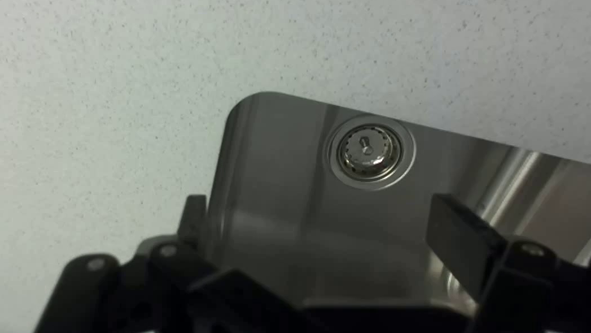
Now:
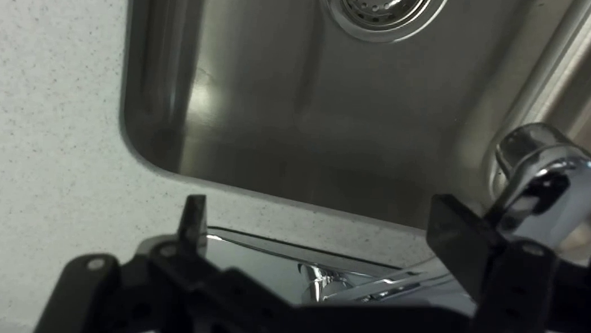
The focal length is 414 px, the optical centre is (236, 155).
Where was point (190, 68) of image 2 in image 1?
[234, 200]
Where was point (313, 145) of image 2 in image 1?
[319, 252]
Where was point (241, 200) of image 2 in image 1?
hidden
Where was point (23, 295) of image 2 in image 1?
out of view
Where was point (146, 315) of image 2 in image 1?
on the gripper
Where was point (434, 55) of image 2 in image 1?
[403, 198]
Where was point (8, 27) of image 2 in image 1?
[136, 213]
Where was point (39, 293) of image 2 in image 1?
out of view
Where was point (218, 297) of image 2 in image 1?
on the gripper
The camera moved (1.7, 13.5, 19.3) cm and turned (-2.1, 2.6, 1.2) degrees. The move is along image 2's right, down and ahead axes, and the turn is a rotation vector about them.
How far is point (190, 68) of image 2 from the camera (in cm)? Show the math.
Same point in image 1: (234, 200)
Lens distortion: small
Without the rotation = (234, 200) rotated by (2.1, -2.6, -1.2) degrees = (216, 185)
Disparity in y = 185 - 68 = 117 px
Pixels from centre = 185 - 155 = 30 px
Depth = (focal length × move down - pixels from centre × move ahead) / disparity = (414 × 13.5 - 30 × 19.3) / 117 = (5589 - 579) / 117 = 5010 / 117 = 42.8 cm
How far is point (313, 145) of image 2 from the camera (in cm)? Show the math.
Same point in image 1: (319, 252)
Lens distortion: small
Without the rotation = (319, 252) rotated by (2.1, -2.6, -1.2) degrees = (301, 234)
Disparity in y = 234 - 145 = 89 px
Pixels from centre = 234 - 155 = 79 px
Depth = (focal length × move down - pixels from centre × move ahead) / disparity = (414 × 13.5 - 79 × 19.3) / 89 = (5589 - 1524.7) / 89 = 4064.3 / 89 = 45.7 cm
